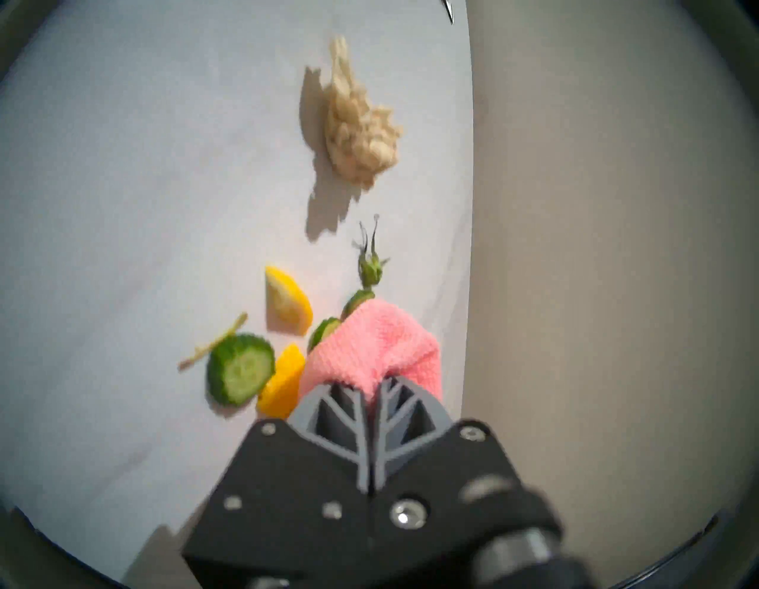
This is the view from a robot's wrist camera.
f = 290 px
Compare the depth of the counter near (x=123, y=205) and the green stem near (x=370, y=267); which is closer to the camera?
the counter

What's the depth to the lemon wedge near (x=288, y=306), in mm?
120 mm

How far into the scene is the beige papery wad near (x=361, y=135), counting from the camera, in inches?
5 in

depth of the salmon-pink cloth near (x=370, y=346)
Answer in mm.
113 mm

